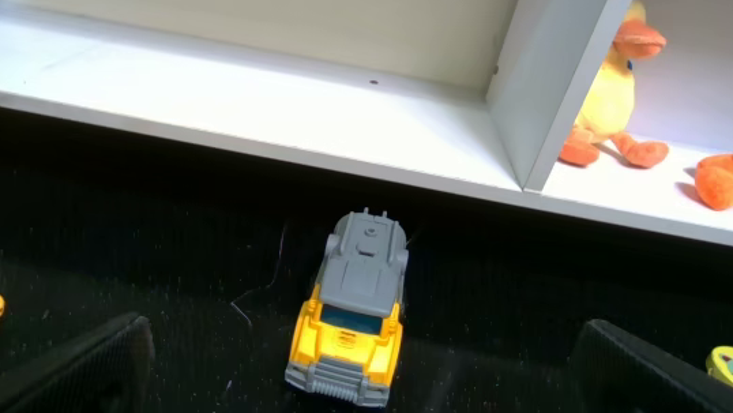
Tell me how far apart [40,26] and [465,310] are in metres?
0.46

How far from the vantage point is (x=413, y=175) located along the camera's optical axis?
300 millimetres

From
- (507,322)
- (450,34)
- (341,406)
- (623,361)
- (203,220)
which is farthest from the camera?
(450,34)

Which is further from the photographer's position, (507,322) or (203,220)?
(203,220)

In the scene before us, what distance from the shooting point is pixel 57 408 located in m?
0.07

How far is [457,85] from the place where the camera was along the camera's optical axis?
457mm

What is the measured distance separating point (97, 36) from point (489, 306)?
1.397 feet

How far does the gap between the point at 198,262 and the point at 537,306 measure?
0.26m

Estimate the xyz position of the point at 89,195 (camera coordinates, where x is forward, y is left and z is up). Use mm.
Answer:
(355, 234, 9)

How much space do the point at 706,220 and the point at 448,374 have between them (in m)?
0.20

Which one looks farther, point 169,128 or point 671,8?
point 671,8

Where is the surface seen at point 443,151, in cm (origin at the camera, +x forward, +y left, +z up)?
(32.8, -5.6, 4.0)

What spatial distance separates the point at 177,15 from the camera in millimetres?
438

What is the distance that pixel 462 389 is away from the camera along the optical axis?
0.27 metres

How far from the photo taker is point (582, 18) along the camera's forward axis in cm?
26.2

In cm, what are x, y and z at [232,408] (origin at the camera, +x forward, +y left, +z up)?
(23.2, 7.3, -10.9)

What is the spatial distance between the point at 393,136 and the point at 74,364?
284 millimetres

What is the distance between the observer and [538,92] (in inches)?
12.06

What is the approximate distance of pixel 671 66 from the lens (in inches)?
15.67

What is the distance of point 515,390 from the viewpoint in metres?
0.28

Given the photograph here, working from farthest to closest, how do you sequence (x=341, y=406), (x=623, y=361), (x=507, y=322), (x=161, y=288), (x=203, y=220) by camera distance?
(x=203, y=220) → (x=507, y=322) → (x=161, y=288) → (x=341, y=406) → (x=623, y=361)

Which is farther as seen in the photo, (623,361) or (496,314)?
(496,314)

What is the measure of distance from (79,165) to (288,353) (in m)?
0.28
